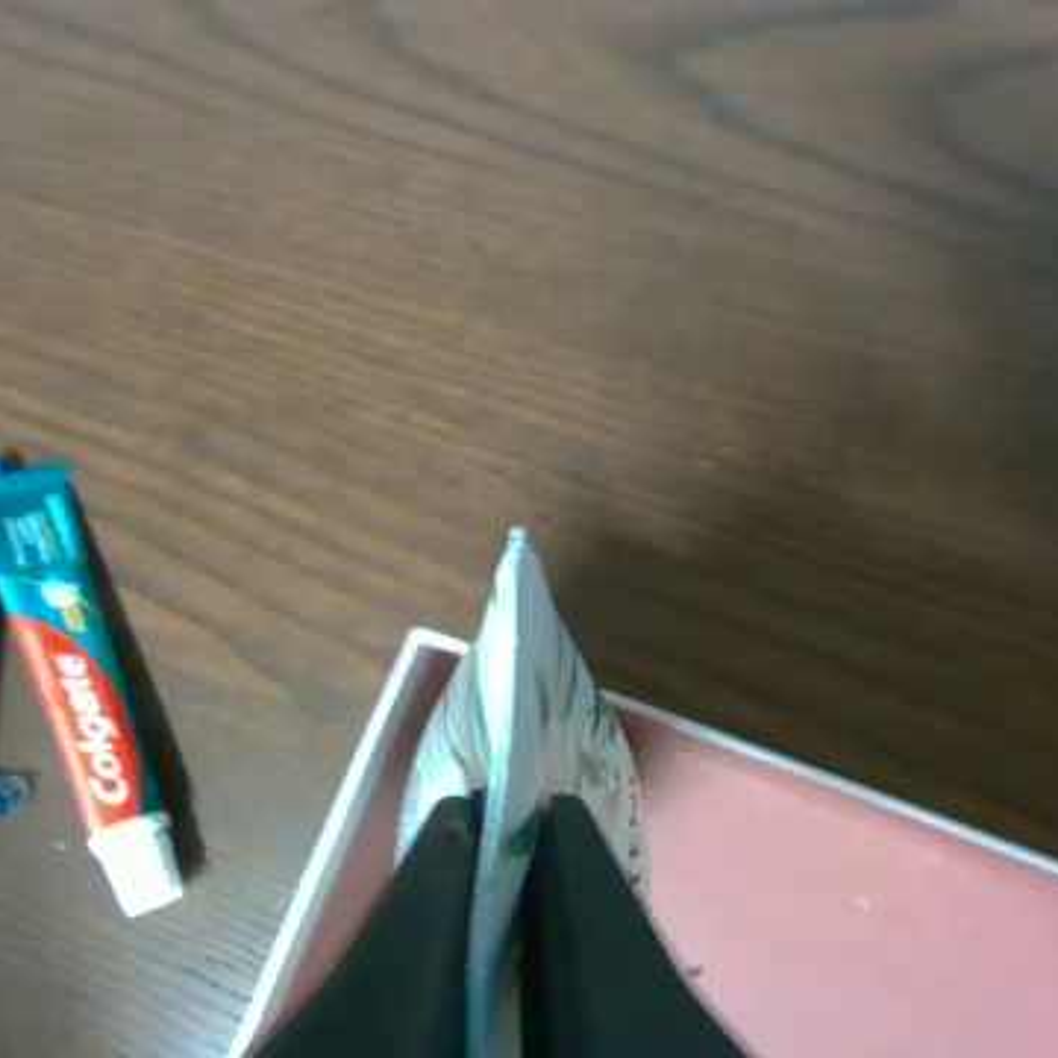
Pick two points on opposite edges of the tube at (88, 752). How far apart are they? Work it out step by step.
Real size ≈ 14.5 cm
Edges: (9, 473), (135, 914)
Size in pixels = √((135 - 9)² + (914 - 473)²) = 459 px
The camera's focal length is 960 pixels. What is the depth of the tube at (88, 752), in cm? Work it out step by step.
Depth = focal length × real size / size in pixels = 960 × 14.5 / 459 = 30.3 cm
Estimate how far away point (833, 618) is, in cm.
27.2
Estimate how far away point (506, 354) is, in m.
0.31
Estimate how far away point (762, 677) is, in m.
0.27
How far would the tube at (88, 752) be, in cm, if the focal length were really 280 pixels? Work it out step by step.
Depth = focal length × real size / size in pixels = 280 × 14.5 / 459 = 8.8 cm
